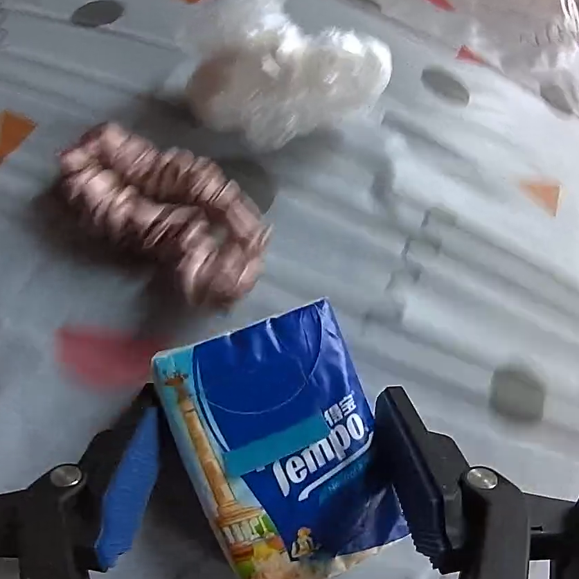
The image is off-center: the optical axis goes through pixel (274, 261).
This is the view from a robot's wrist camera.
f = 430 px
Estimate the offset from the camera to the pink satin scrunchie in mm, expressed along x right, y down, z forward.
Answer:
(-34, -25, 138)
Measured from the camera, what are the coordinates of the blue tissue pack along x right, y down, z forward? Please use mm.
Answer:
(-2, 29, 95)
